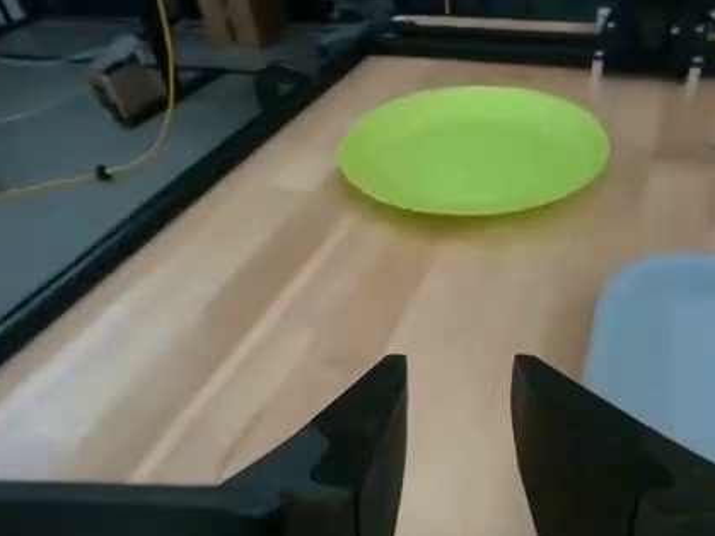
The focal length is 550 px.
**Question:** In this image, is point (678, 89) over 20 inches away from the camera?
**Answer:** Yes.

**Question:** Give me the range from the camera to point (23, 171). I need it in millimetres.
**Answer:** Around 2776 millimetres.

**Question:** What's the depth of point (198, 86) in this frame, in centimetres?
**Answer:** Around 346.9 centimetres.

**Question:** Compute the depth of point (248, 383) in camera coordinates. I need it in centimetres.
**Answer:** Around 35.4 centimetres.

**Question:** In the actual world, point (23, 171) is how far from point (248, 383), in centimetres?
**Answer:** Around 290.5 centimetres.

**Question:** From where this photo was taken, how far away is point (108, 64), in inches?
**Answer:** Around 123.4 inches.

